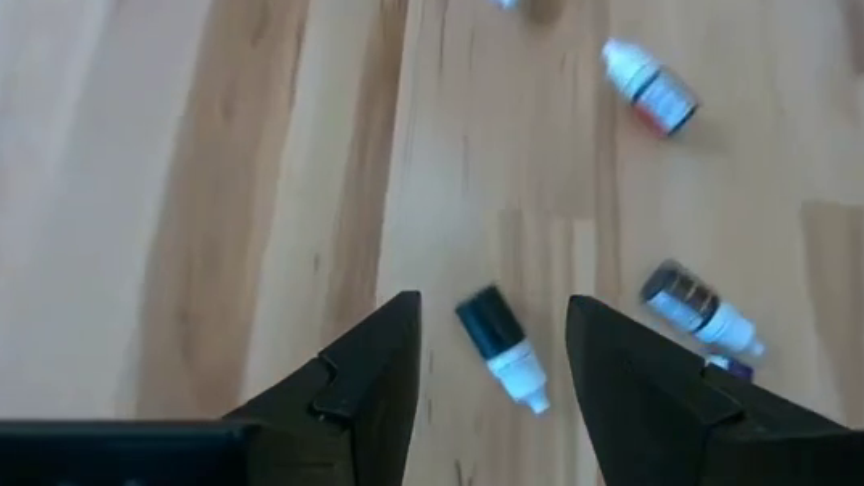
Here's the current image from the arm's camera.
> is the dark food coloring bottle at column 676, row 295 down or up from the white cap at column 538, row 401 in the photo? one word answer
up
> Is the dark food coloring bottle at column 676, row 295 under 38 millimeters wide? (yes/no)
yes
> The white cap at column 538, row 401: which way does the dark food coloring bottle at column 676, row 295 have to move to get there, right or left?
left
